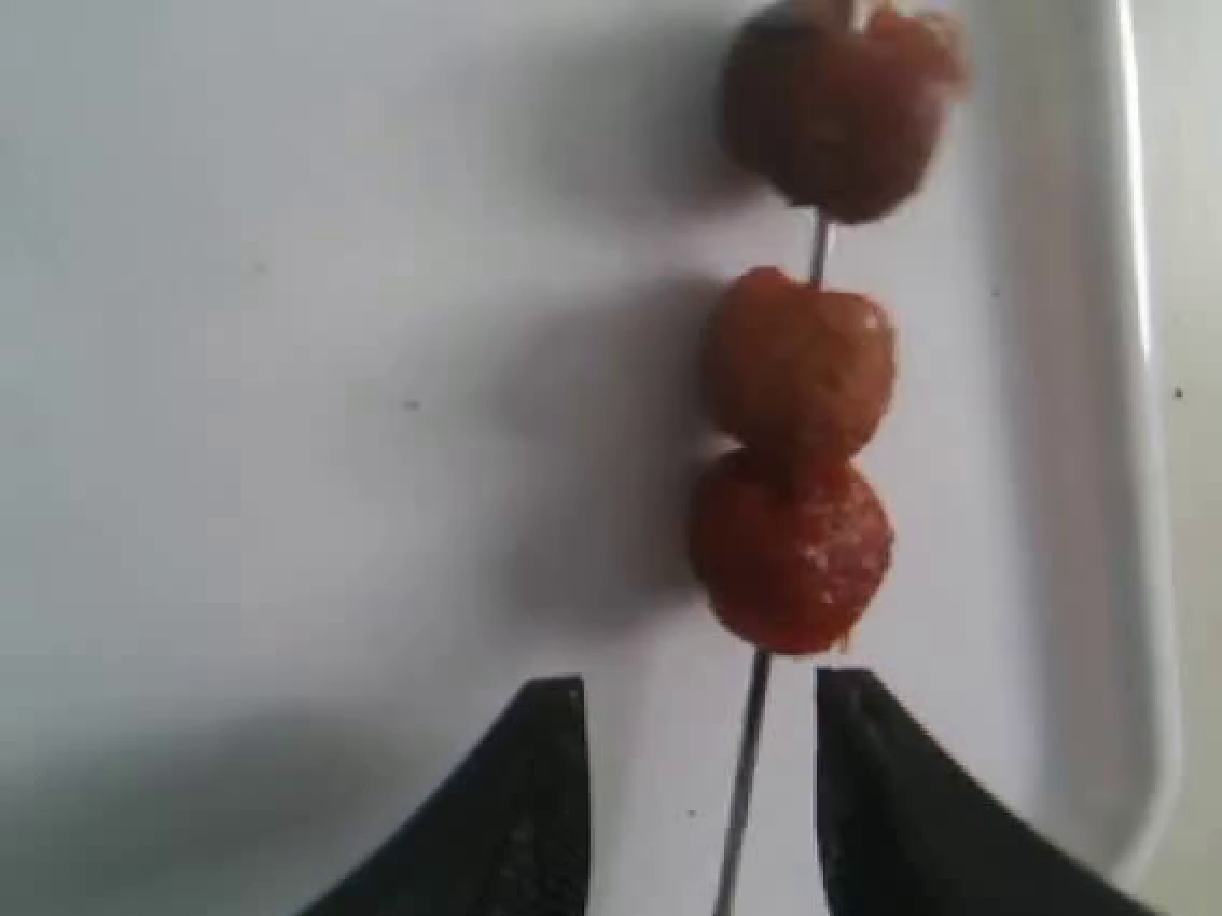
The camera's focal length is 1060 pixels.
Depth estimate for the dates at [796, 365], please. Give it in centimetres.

12.0 centimetres

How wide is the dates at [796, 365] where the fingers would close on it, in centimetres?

2.3 centimetres

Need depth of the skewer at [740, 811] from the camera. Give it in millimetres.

155 millimetres

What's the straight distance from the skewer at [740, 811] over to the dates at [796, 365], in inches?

2.8 inches

